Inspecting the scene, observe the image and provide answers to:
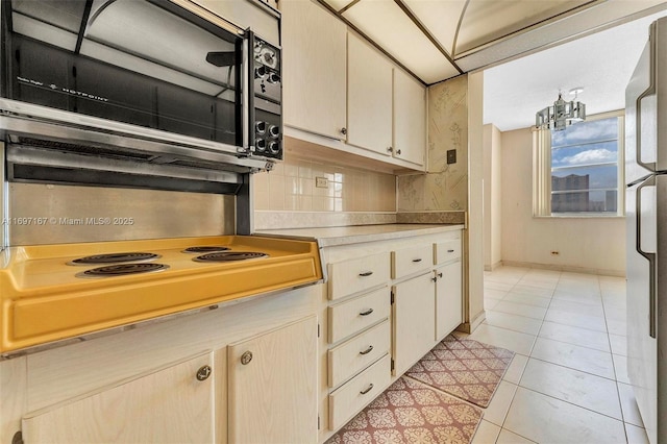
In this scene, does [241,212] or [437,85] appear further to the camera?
[437,85]

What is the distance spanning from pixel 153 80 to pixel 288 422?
116cm

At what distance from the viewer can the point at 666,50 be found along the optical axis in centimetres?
102

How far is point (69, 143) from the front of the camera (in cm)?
79

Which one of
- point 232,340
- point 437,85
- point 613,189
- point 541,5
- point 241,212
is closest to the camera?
point 232,340

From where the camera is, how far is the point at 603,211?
447 centimetres

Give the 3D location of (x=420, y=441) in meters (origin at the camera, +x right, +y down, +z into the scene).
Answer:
(0.39, 0.97, 1.24)

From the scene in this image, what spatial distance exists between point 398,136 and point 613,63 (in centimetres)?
264

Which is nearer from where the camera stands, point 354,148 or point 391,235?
point 391,235

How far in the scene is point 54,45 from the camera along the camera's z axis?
683mm

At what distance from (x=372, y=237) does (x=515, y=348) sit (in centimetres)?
161

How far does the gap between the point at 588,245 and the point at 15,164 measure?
6246 mm

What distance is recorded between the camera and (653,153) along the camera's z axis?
3.45 ft

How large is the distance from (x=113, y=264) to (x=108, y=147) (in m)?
0.35

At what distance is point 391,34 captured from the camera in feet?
5.97

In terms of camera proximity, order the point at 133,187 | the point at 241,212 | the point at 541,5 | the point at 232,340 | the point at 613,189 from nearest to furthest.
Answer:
the point at 232,340 → the point at 133,187 → the point at 241,212 → the point at 541,5 → the point at 613,189

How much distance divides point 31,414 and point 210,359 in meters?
0.32

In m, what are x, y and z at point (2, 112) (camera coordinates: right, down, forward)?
(-0.72, -0.24, 0.61)

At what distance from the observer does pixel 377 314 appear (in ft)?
4.58

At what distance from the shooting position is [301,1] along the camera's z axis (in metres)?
1.40

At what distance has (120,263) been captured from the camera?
0.76 meters

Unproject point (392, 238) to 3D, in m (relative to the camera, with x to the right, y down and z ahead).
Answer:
(0.32, 0.09, 1.51)
